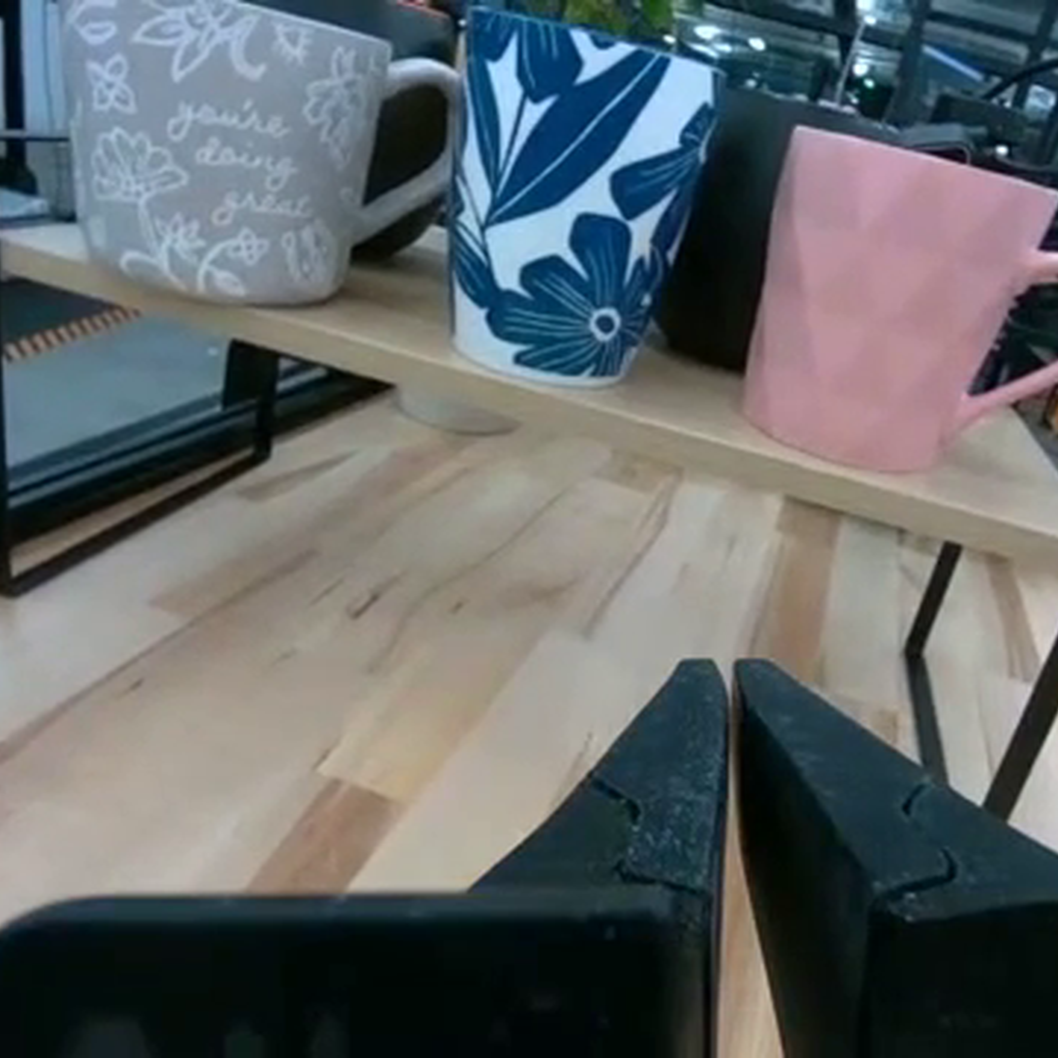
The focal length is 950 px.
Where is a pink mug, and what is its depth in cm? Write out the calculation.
Pixel: (909, 260)
Edges: (894, 470), (969, 168)
Size in pixels = √((969 - 894)² + (470 - 168)²) = 311 px
True size ≈ 9.8 cm
Distance = focal length × true size / size in pixels = 950 × 9.8 / 311 = 29.9 cm
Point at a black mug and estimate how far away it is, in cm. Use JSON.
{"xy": [712, 289], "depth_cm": 40.1}
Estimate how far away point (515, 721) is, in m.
0.399
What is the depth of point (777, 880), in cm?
8.2
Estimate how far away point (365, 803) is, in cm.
33.6
